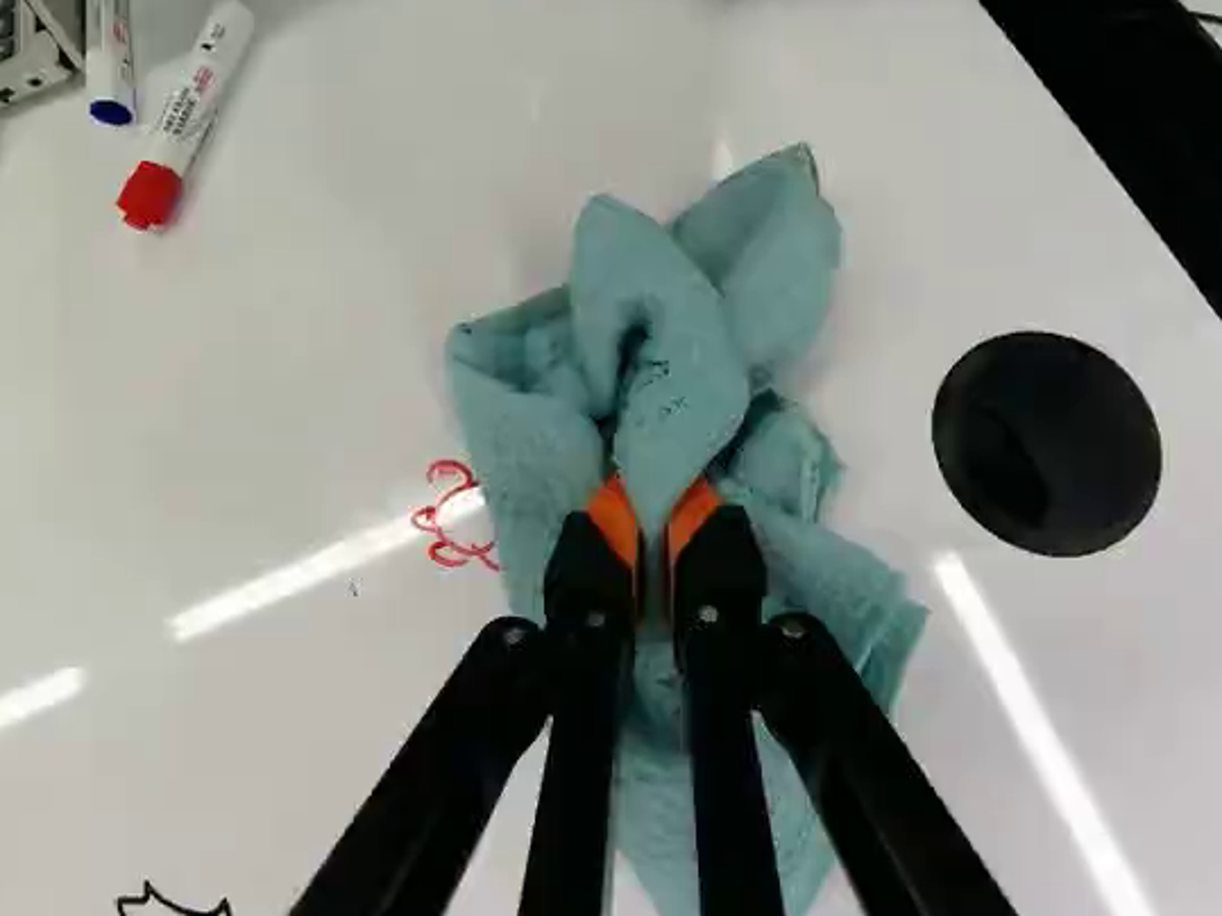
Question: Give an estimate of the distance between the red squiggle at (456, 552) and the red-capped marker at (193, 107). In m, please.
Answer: about 0.244 m

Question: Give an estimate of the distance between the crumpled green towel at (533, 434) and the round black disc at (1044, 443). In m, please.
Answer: about 0.199 m

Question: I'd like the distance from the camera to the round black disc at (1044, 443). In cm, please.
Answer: about 21.5 cm

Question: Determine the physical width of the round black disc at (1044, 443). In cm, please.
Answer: about 9.1 cm

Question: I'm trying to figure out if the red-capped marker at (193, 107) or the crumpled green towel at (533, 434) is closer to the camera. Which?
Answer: the crumpled green towel

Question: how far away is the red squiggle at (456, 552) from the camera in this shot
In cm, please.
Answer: about 21.5 cm

